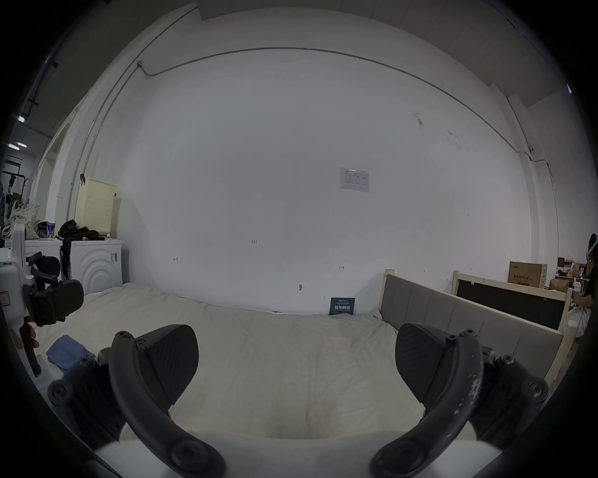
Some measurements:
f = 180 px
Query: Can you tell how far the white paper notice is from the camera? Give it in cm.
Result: 119.3 centimetres
